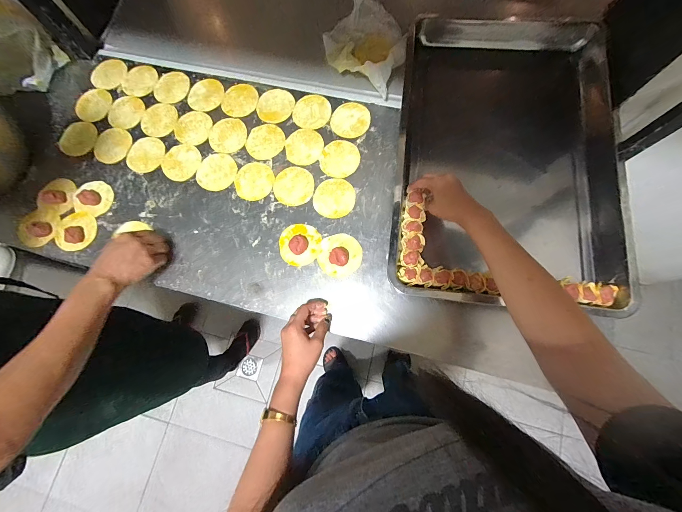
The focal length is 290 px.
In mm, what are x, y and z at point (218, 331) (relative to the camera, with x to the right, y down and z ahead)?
(-565, 349, 1324)

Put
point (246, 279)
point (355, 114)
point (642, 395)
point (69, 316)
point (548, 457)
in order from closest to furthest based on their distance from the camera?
point (548, 457) → point (642, 395) → point (69, 316) → point (246, 279) → point (355, 114)

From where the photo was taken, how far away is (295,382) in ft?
1.399

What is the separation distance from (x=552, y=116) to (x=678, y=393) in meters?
1.699

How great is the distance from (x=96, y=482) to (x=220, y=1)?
1.819 meters

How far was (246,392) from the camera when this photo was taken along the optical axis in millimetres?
1295

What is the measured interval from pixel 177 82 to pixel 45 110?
0.284 meters

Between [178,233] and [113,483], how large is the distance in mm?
1330

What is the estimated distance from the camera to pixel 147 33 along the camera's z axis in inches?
29.61

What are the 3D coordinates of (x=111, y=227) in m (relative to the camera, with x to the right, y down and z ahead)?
(-0.461, -0.057, 0.580)

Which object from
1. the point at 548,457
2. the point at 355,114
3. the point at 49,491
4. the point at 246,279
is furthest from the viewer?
the point at 49,491

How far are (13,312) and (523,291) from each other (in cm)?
84.7

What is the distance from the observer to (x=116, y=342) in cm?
72.2

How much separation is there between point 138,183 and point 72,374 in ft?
1.252

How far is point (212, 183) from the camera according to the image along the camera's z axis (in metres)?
0.593

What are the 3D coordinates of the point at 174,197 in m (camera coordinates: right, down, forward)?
(-0.342, -0.120, 0.593)

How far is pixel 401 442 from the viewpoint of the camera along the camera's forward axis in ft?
0.762

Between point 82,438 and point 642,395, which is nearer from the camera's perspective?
point 642,395

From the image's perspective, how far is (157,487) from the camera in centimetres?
121.9

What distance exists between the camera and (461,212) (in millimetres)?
439

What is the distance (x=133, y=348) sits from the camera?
75.5 centimetres

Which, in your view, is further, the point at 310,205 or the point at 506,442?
the point at 310,205

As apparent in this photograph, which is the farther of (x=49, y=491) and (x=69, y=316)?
(x=49, y=491)
